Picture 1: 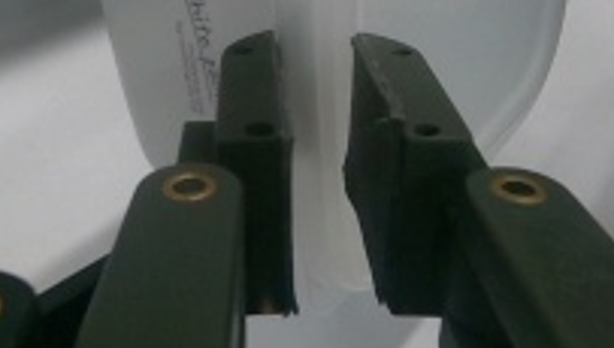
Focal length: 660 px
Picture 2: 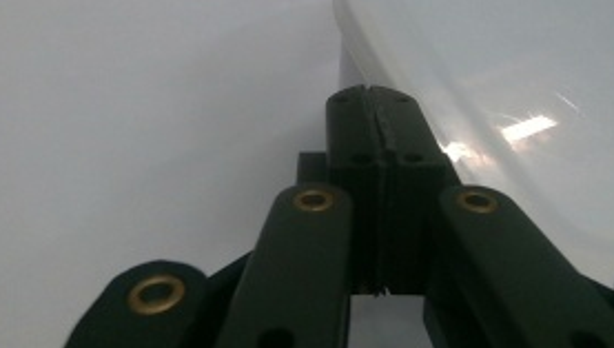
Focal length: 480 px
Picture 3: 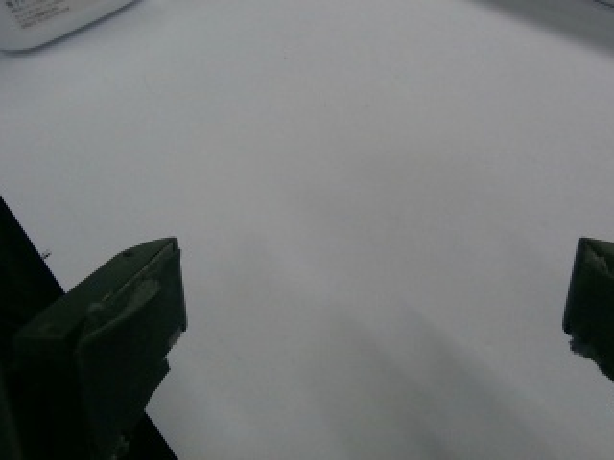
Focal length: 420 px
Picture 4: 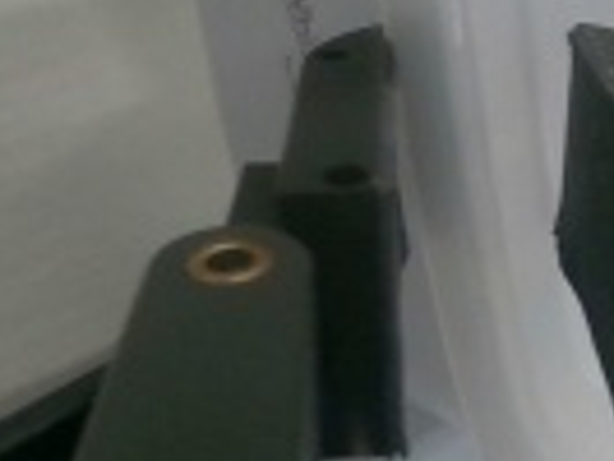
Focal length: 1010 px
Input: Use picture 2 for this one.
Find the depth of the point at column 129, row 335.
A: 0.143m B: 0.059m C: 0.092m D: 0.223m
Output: B
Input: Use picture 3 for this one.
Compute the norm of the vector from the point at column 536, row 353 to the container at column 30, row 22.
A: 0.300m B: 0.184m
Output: A
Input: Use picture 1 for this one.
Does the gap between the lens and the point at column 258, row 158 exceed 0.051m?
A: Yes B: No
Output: A
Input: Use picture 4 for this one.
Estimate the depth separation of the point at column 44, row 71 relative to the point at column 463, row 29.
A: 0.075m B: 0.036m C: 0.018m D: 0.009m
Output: A
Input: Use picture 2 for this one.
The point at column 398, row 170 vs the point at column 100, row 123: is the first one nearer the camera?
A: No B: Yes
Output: B
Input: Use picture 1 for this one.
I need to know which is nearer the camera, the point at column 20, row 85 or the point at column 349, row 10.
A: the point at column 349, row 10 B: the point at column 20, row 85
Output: A
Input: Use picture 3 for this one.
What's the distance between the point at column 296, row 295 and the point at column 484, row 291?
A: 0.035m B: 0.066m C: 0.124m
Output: B
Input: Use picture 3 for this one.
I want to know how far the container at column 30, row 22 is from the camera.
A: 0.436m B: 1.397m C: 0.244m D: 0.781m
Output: C
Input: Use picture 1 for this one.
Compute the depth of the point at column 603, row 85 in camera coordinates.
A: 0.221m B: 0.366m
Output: B
